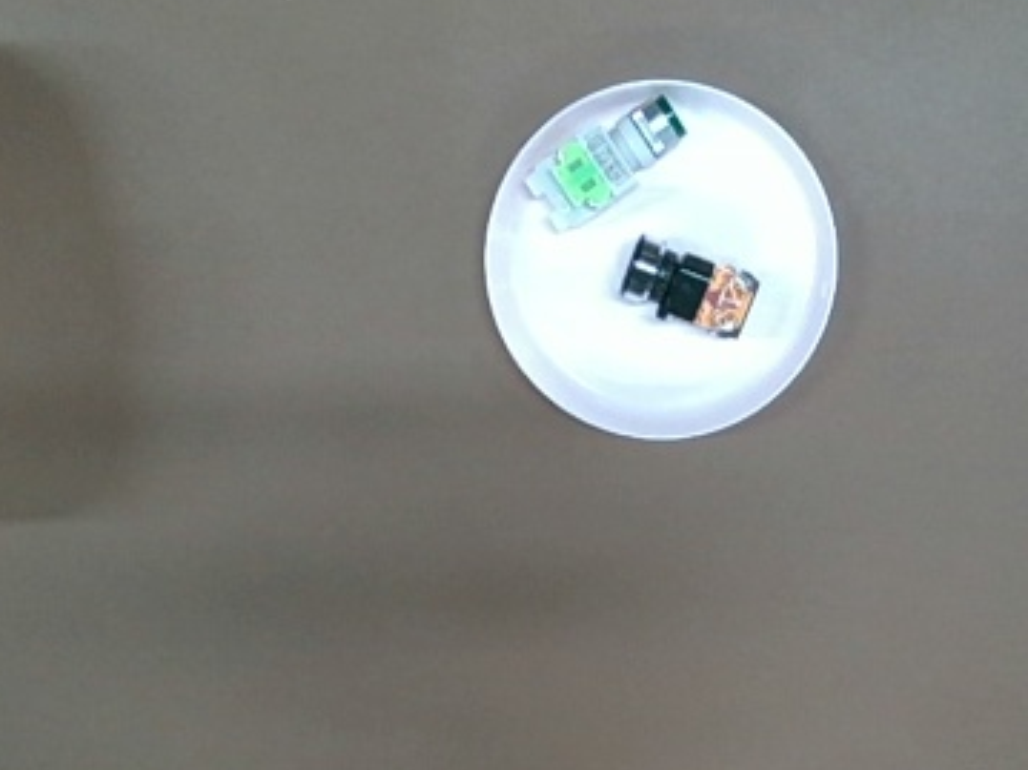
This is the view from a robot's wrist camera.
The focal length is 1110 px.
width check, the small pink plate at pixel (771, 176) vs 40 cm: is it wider No.
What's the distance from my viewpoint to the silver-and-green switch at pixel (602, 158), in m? 0.556
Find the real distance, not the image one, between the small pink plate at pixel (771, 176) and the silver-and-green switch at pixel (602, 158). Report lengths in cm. 8.9
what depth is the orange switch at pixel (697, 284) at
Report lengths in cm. 57.3
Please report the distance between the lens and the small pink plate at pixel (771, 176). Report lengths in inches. 22.7
